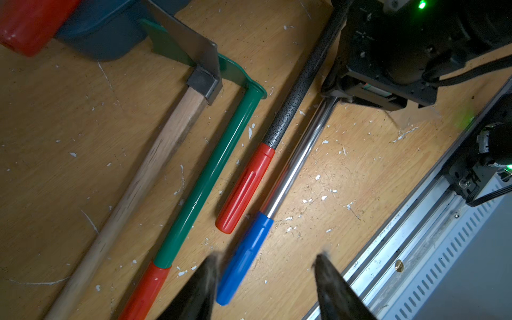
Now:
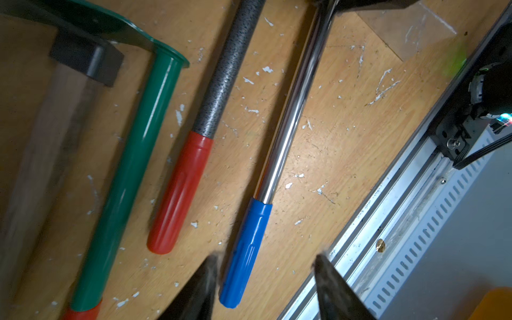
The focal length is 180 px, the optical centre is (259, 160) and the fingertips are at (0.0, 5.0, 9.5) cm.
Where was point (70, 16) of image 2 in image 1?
[205, 60]
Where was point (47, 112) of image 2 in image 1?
[175, 116]
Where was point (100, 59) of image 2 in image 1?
[214, 87]
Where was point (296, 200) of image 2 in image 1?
[328, 211]
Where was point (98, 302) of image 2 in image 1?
[171, 264]
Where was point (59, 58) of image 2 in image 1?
[191, 84]
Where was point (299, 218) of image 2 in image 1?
[330, 227]
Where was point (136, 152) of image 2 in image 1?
[223, 152]
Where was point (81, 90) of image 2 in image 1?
[198, 105]
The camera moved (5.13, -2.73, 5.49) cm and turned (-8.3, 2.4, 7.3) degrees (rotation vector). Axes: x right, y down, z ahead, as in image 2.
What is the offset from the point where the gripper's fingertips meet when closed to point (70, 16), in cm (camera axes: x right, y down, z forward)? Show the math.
Same point in image 1: (205, 60)
Lens distortion: small
With the camera's turn undone = (205, 60) rotated by (8.3, -2.4, -7.3) degrees = (175, 30)
Shift in x = 175 - 70 = 105 px
Pixels from centre = 175 - 259 = -84 px
Depth = (focal length × move right - pixels from centre × move ahead) / shift = (180 × 5.13 - (-84) × 5.49) / 105 = (923.4 - (-461.16)) / 105 = 1384.56 / 105 = 13.2 cm
Right of the camera ≈ -14.0 cm
Down from the camera ≈ -10.0 cm
Offset = (right, down, depth) - fingertips = (-14.0, -10.0, 13.2) - (0.0, 5.0, 9.5) = (-14.0, -15.0, 3.7) cm
Is that point where the fingertips would close? no
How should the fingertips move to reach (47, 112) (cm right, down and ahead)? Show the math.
Same point in image 1: (175, 116)
Lens distortion: small
With the camera's turn undone = (175, 116) rotated by (8.3, -2.4, -7.3) degrees = (155, 98)
Shift in x = 155 - 47 = 108 px
Pixels from centre = 155 - 259 = -104 px
Depth = (focal length × move right - pixels from centre × move ahead) / shift = (180 × 5.13 - (-104) × 5.49) / 108 = (923.4 - (-570.96)) / 108 = 1494.36 / 108 = 13.8 cm
Right of the camera ≈ -16.4 cm
Down from the camera ≈ -3.5 cm
Offset = (right, down, depth) - fingertips = (-16.4, -3.5, 13.8) - (0.0, 5.0, 9.5) = (-16.4, -8.5, 4.3) cm
Is that point where the fingertips would close? no
